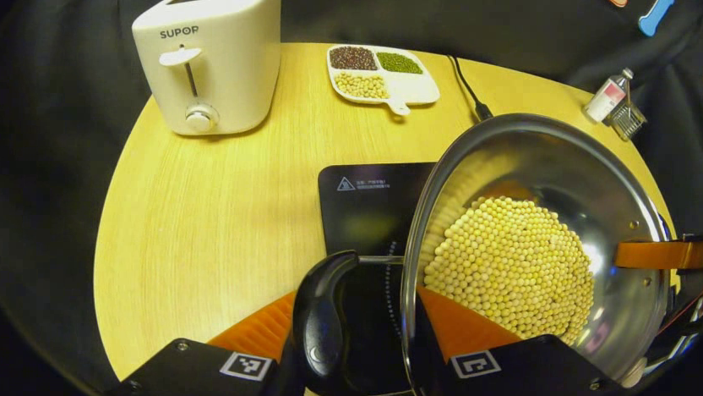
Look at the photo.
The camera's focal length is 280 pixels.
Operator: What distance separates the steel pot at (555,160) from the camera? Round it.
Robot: 16 cm.
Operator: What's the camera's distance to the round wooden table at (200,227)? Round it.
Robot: 22 cm.
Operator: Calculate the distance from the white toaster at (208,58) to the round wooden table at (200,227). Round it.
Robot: 16 cm.
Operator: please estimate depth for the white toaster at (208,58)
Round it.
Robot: 16 cm.
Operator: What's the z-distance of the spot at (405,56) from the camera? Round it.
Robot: 38 cm.
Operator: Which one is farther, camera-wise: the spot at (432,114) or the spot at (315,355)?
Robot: The spot at (432,114).
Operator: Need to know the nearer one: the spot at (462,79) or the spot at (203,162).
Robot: The spot at (203,162).
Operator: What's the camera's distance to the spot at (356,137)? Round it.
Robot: 28 cm.
